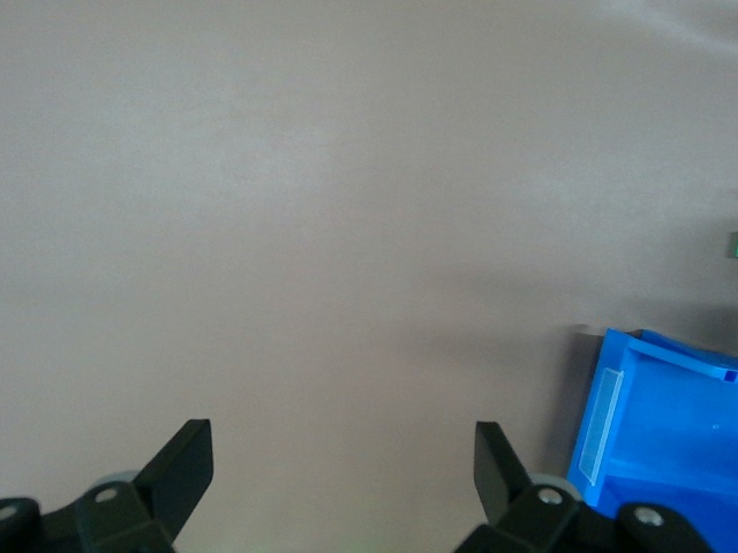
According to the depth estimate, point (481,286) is fifty-eight centimetres from the camera.
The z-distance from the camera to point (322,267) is fifty-eight centimetres.
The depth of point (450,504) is sixty-two centimetres.
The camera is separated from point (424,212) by fifty-seven centimetres.
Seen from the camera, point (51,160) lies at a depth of fifty-six centimetres.
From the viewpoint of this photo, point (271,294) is fifty-eight centimetres away.
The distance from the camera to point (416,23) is fifty-three centimetres.
